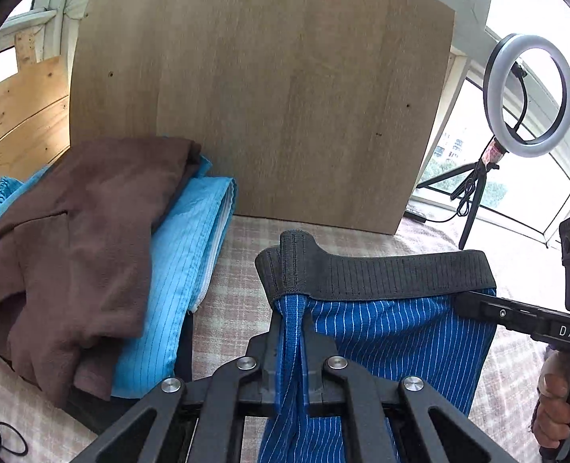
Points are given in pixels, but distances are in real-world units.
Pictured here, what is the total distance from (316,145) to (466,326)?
26.6 cm

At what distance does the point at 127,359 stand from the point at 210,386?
109mm

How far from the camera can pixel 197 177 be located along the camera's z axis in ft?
0.95

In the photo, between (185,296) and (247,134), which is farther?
(247,134)

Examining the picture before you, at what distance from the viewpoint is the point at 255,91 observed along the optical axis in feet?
0.88

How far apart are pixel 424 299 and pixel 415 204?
41.3cm

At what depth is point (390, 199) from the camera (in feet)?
1.14

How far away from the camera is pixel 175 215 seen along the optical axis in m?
0.22

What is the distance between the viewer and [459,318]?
0.13 metres

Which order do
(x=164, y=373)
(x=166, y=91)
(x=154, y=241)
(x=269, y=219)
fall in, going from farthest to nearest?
(x=269, y=219), (x=166, y=91), (x=154, y=241), (x=164, y=373)

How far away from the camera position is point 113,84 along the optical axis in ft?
0.78

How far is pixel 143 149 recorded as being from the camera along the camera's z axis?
9.12 inches

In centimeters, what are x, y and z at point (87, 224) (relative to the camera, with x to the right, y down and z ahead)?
(-16.3, -0.9, 15.4)

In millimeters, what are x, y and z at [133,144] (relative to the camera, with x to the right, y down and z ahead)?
(-180, -105, 237)

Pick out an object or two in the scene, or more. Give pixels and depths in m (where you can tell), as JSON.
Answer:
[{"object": "dark elastic waistband", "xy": [376, 277], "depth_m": 0.142}, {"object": "brown garment", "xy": [76, 239]}, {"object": "blue striped shorts", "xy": [396, 339], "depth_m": 0.123}, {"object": "upright wooden board", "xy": [276, 99], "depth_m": 0.274}]

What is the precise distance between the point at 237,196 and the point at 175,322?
0.22 m

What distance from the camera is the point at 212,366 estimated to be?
193mm

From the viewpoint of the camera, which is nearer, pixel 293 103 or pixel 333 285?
pixel 333 285
